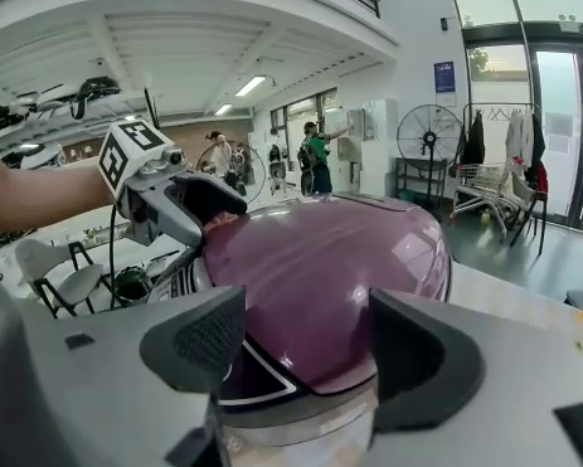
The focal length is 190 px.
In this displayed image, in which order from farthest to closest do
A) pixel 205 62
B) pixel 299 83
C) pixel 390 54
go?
pixel 299 83
pixel 205 62
pixel 390 54

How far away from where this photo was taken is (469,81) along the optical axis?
1424 mm

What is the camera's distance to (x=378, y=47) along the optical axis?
1.711 meters

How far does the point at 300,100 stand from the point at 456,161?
4.131 m

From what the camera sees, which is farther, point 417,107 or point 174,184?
point 417,107

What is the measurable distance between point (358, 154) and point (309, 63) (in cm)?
210.8

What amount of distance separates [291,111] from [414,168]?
4.041m

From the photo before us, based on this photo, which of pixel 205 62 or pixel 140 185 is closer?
pixel 140 185

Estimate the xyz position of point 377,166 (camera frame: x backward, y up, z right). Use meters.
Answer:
(-2.725, 1.039, 1.370)

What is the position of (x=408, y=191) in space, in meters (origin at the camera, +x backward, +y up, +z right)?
(-2.448, 0.564, 1.717)

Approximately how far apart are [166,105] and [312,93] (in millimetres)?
3958

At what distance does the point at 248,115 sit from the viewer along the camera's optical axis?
5424mm

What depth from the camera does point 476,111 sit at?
1462mm

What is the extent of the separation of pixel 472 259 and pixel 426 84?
2534 millimetres

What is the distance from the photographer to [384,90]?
8.003ft

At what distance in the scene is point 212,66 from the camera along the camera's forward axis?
2462 millimetres

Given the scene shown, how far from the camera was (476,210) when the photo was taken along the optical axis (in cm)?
191.2

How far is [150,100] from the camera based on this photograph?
1.002 metres

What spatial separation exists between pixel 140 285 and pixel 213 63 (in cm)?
344.7

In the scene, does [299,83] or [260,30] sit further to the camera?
[299,83]

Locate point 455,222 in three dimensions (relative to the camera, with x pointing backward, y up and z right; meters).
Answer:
(-1.938, 0.064, 2.062)

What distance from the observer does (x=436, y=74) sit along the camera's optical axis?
168.8cm

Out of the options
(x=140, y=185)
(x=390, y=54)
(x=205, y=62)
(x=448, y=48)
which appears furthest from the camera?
(x=205, y=62)
